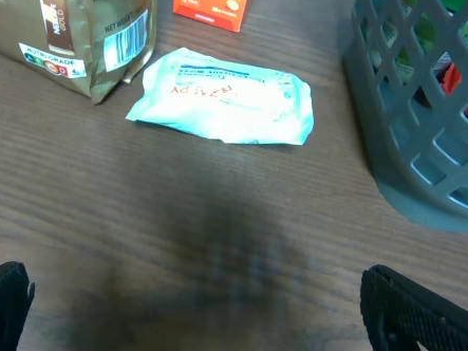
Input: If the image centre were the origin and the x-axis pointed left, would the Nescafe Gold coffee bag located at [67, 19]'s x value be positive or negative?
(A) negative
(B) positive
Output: B
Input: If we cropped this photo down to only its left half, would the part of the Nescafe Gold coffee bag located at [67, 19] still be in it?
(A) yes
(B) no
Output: A
